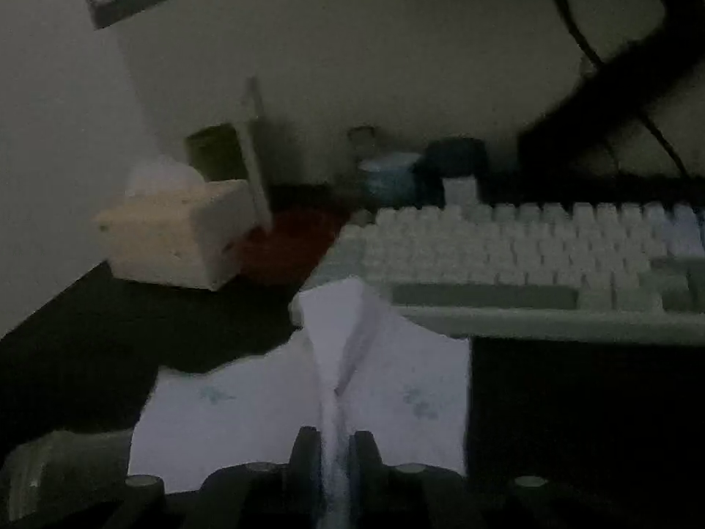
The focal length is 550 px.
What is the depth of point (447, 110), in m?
0.556
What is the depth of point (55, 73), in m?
0.706
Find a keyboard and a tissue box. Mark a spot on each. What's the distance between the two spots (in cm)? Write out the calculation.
Keyboard: at (629, 273), depth ≈ 30.6 cm
Tissue box: at (181, 236), depth ≈ 44.6 cm
Offset in the image plane ≈ 31.3 cm
Depth offset = 44.6 − 30.6 = 14.0 cm
Total distance = √(offset in the image plane² + depth offset²) = √(31.3² + 14.0²) = 34.3 cm
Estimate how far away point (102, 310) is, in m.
0.488
